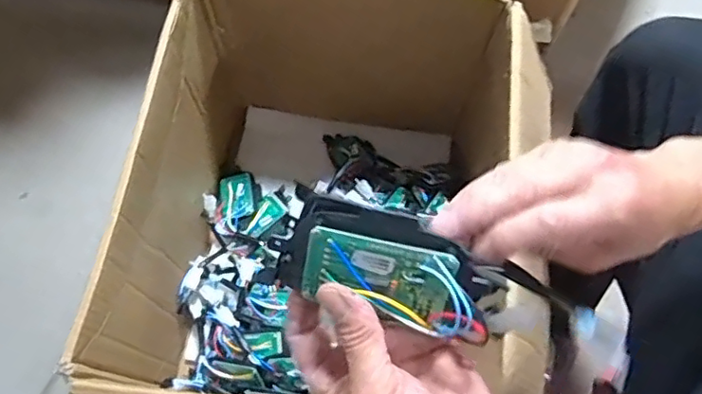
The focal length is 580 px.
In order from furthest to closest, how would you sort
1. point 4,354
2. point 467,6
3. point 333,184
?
point 4,354, point 333,184, point 467,6

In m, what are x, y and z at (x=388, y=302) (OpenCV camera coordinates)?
(0.020, 0.055, 0.303)

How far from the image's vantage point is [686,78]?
523 millimetres

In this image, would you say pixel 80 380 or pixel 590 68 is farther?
pixel 590 68

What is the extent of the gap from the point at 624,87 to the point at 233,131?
0.648 meters

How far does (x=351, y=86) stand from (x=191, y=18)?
28.4 centimetres

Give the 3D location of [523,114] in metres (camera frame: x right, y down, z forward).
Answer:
(0.188, -0.091, 0.634)

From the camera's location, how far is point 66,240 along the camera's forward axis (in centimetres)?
127.4

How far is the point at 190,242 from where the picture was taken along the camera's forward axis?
871mm

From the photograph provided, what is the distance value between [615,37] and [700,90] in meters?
0.694

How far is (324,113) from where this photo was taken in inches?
39.50

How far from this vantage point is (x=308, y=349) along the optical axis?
1.079 ft

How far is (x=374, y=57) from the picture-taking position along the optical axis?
84.5 centimetres

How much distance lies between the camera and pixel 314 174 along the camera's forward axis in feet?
3.491

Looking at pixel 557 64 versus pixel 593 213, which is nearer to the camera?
pixel 593 213

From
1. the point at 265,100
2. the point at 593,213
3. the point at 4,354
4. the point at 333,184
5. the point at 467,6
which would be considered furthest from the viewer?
the point at 4,354

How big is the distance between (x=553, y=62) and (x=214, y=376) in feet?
2.808

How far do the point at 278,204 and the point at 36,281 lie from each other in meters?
0.627

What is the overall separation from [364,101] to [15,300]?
2.661 ft

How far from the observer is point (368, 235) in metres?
0.297

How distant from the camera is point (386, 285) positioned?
302 millimetres

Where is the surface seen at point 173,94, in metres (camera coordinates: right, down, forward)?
(-0.217, -0.125, 0.707)
